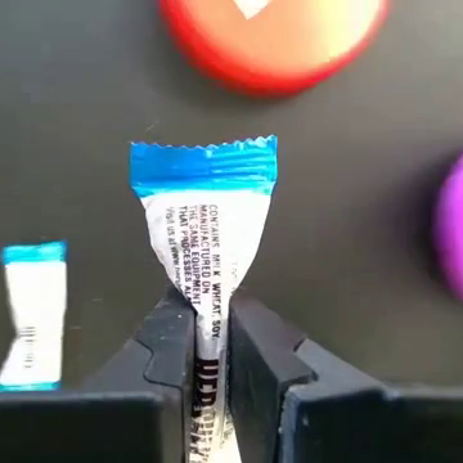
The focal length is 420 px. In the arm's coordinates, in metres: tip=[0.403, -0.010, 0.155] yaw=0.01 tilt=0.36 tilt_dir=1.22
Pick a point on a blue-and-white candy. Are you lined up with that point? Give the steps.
Blue-and-white candy: pixel (202, 225)
Going straight down, the gripper lands at: (155, 255)
Offset right in the picture ~ -0.007 m, after correcting for the viewing angle (in raw pixels, the point is right of the landing spot)
Offset up in the picture ~ 0.020 m
Picture right, in the arm's axes = (cos(yaw), sin(yaw)) = (cos(0.01), sin(0.01)) = (1.000, 0.010)
Picture up, in the arm's axes = (-sin(yaw), cos(yaw)) = (-0.010, 1.000)
Move = offset right * picture right + offset up * picture up = -0.007 * (1.000, 0.010) + 0.020 * (-0.010, 1.000) = (-0.007, 0.020) m
New position = tip + move = (0.403, -0.010) + (-0.007, 0.020) = (0.396, 0.010) m
Distance to move = sqrt((-0.007)**2 + 0.020**2) = 0.021 m
Lined up (within 0.02 m)? 0.021 >= 0.02, so no
